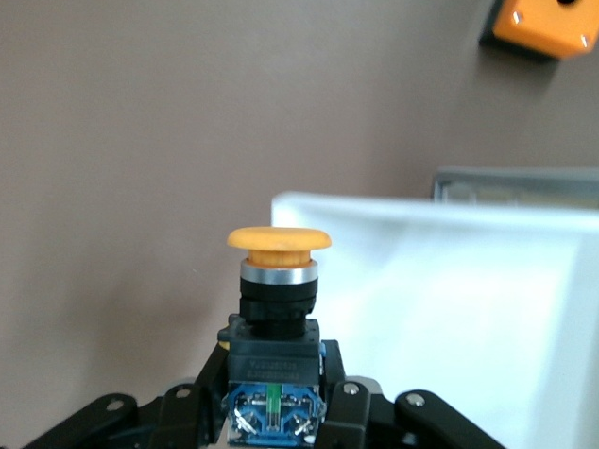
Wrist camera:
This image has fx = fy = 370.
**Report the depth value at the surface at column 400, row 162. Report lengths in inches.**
It's about 16.0 inches away.

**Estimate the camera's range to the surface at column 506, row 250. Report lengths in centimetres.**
Its depth is about 32.4 centimetres.

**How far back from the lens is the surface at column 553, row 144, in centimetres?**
I'd say 39.8 centimetres.

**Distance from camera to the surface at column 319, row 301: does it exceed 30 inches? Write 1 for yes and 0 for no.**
0

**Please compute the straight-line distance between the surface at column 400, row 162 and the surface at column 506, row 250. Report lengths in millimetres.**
They're about 144 millimetres apart.

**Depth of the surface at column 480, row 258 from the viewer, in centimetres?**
Estimated at 32.9 centimetres.

